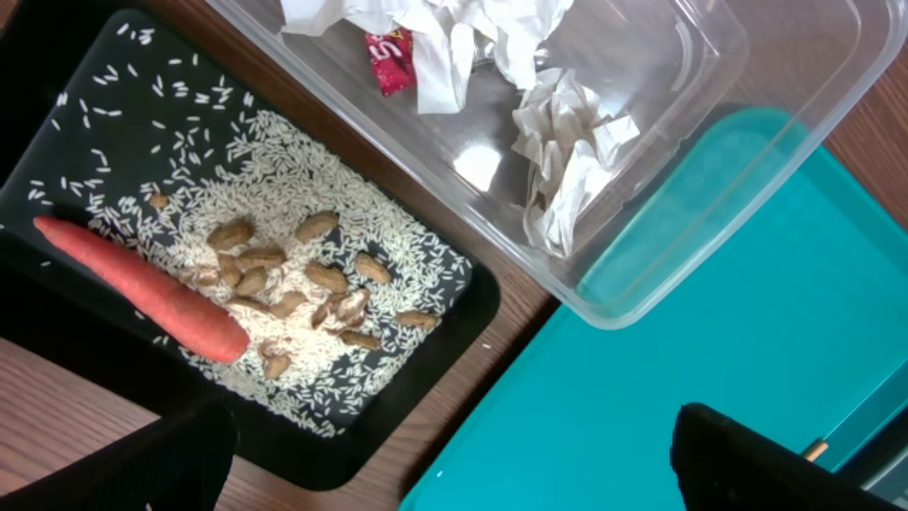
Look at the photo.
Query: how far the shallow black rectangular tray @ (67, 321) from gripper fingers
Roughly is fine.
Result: 11 inches.
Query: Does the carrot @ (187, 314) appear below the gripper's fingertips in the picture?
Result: No.
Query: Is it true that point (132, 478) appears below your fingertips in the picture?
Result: Yes.
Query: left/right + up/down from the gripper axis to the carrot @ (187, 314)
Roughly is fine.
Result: Left: 6 inches; down: 3 inches.
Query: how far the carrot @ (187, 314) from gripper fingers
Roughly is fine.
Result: 9 inches.
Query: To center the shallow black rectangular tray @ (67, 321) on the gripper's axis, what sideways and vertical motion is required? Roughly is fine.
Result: Left: 9 inches; down: 3 inches.
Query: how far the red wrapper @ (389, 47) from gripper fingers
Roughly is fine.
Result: 7 inches.
